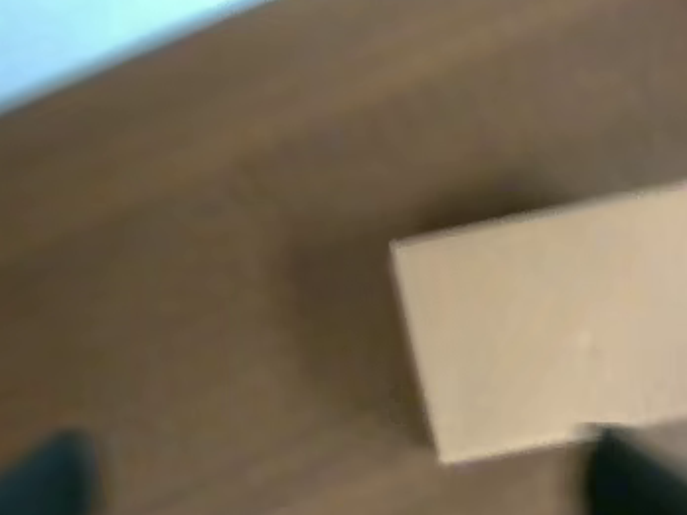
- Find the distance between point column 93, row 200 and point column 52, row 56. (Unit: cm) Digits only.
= 13.9
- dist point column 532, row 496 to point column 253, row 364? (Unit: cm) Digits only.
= 22.4
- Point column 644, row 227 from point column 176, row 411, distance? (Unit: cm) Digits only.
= 35.7
